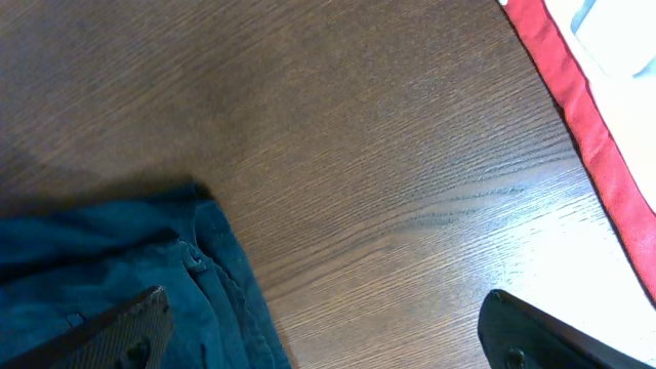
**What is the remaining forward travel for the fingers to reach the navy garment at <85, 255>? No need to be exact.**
140 millimetres

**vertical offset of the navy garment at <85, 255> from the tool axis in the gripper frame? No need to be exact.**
89 millimetres down

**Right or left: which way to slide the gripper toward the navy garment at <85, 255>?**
left

